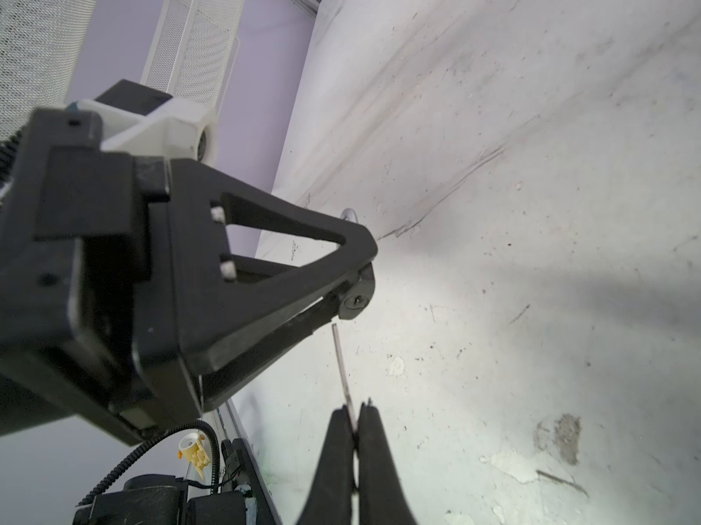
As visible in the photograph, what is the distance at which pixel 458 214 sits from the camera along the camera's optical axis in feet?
0.64

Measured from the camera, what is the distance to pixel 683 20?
12.1 cm

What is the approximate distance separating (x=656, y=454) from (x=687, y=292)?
5.5 centimetres

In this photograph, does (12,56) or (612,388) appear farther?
(12,56)

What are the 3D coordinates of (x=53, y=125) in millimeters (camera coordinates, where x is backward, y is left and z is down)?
(-71, 72, -31)

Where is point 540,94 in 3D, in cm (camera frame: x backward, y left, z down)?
(-16.6, -10.9, -9.1)

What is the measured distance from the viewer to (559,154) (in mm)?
151

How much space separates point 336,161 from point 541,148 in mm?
242

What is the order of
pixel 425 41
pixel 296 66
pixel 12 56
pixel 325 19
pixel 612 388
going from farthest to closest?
1. pixel 296 66
2. pixel 325 19
3. pixel 12 56
4. pixel 425 41
5. pixel 612 388

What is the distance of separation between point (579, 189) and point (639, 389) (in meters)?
0.08

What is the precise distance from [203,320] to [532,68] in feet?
0.70

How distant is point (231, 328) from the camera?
77 mm

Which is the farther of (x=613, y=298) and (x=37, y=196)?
(x=613, y=298)

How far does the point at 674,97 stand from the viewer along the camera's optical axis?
11.9 centimetres

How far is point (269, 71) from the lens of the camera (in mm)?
577

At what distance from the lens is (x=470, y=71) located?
21.3 cm

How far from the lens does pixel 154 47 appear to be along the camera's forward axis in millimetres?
455

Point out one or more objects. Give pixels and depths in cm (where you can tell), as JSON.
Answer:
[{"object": "keyhole", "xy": [358, 300], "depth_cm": 13.5}, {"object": "thin metal key", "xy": [341, 363]}]
